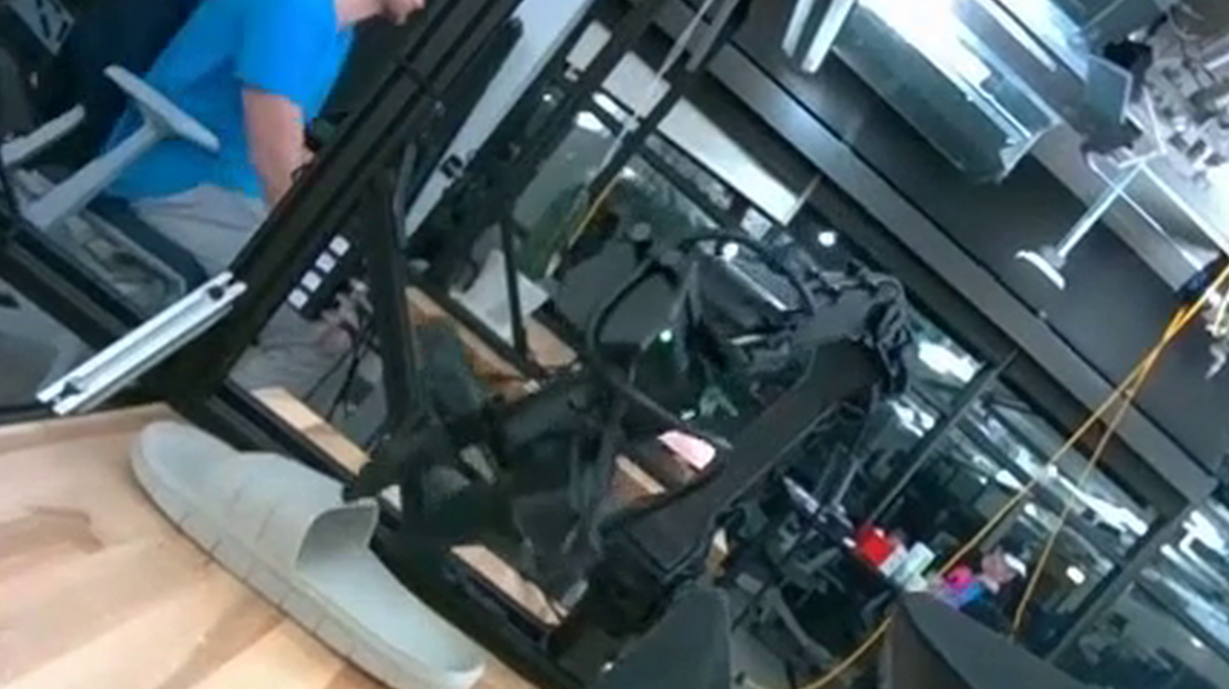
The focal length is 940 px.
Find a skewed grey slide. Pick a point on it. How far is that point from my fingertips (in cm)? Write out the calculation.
Where the fingertips would meet: at (835, 623), depth ≈ 10.9 cm
Skewed grey slide: at (248, 500), depth ≈ 56.6 cm
Forward = object depth − fingertip depth = 56.6 − 10.9 = 45.7 cm
Right of the fingertips ≈ -31.2 cm
Down from the fingertips ≈ 0.4 cm
Straight-line distance = √(forward² + right² + down²) = √(45.7² + (-31.2)² + 0.4²) = 55.3 cm
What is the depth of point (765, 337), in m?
0.559
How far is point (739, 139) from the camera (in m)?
4.398
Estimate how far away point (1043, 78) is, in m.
3.451
